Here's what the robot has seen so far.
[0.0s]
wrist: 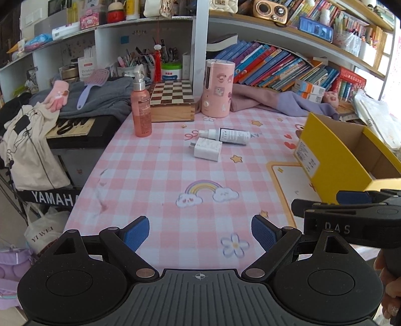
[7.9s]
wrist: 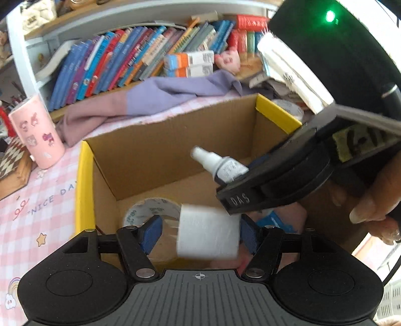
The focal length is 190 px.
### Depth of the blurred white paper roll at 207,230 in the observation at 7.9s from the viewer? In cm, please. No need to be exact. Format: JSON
{"answer_cm": 13}

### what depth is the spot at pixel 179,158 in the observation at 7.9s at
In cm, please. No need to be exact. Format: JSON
{"answer_cm": 26}

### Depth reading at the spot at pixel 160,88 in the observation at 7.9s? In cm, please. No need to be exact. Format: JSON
{"answer_cm": 46}

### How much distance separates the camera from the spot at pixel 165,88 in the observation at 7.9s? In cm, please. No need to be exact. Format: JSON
{"answer_cm": 46}

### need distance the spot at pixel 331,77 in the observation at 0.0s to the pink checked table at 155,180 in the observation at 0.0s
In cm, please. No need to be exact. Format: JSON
{"answer_cm": 90}

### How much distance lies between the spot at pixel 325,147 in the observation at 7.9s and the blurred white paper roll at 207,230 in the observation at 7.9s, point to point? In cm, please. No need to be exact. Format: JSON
{"answer_cm": 9}

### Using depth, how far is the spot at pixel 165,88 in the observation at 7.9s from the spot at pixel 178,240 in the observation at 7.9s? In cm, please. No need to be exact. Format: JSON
{"answer_cm": 44}

